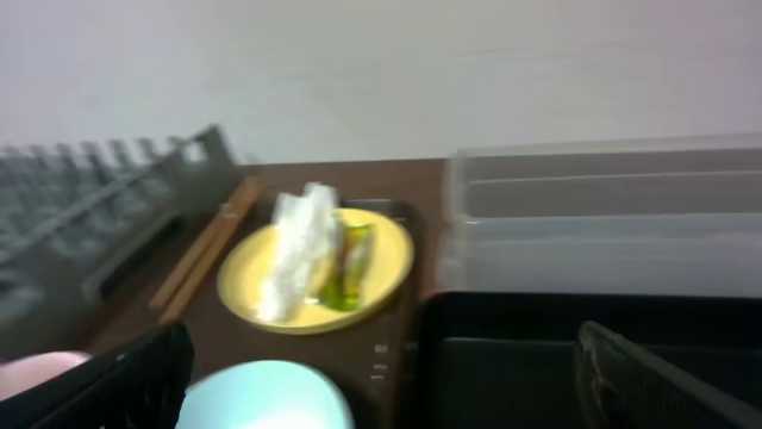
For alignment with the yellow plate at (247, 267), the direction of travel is left.
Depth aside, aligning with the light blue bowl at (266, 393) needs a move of 0.071 m left and 0.135 m down.
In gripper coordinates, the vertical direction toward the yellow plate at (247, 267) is down.
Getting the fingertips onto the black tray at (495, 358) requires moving 0.086 m right, 0.143 m down and 0.142 m forward.
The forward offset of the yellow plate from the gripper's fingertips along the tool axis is 0.269 m.
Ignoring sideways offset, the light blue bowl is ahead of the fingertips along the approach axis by 0.102 m.
